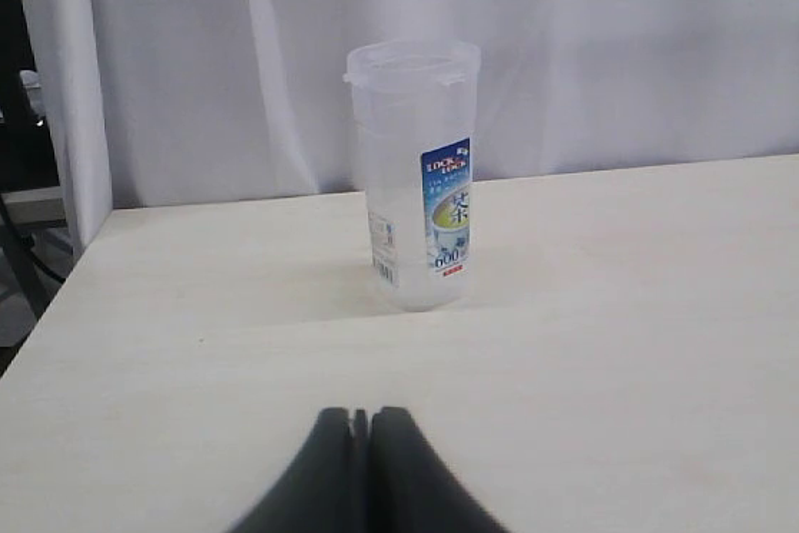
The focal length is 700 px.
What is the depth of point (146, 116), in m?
0.643
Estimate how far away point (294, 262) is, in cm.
57.2
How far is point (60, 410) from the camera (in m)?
0.435
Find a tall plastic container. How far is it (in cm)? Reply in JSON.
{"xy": [413, 88], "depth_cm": 40.8}
